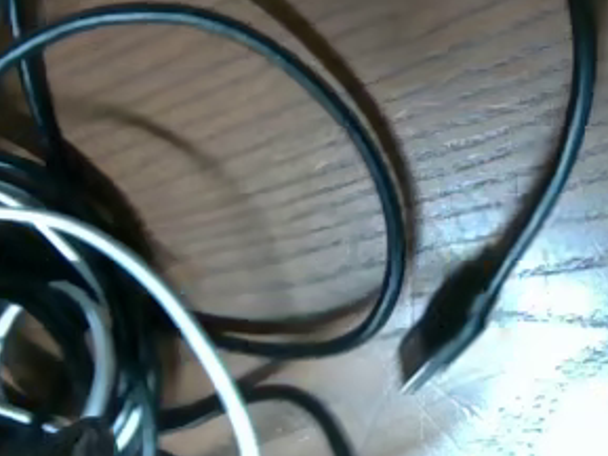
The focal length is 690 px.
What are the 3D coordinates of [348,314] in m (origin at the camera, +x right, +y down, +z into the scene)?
(0.012, 0.022, 0.179)

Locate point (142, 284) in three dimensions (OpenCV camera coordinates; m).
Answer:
(-0.042, 0.015, 0.197)

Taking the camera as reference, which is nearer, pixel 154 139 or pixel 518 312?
pixel 518 312

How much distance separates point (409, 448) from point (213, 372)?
57mm

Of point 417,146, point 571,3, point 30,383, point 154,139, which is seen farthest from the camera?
point 30,383

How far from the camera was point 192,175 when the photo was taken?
18.3 centimetres

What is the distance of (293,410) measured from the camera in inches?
7.77

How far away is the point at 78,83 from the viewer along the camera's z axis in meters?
0.187

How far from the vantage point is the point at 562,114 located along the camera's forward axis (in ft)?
0.458

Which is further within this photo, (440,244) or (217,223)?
(217,223)

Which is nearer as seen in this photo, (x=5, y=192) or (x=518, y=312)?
(x=518, y=312)

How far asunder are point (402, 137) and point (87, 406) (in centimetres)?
11.3

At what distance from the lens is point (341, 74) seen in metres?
0.157

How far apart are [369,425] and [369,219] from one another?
6.1 centimetres

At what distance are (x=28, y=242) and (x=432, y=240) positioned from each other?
0.110m

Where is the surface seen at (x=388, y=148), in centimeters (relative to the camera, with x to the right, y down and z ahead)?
(2.0, -1.9, 15.9)

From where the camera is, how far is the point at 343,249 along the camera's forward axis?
173 millimetres

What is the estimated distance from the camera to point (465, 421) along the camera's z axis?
0.176 metres

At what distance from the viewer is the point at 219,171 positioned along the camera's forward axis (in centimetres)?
18.0

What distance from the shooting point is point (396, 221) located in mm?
161

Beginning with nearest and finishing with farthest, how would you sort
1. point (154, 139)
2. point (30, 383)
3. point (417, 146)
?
point (417, 146) < point (154, 139) < point (30, 383)

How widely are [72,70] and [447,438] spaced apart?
0.136 m

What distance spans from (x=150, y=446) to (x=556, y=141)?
14.1cm
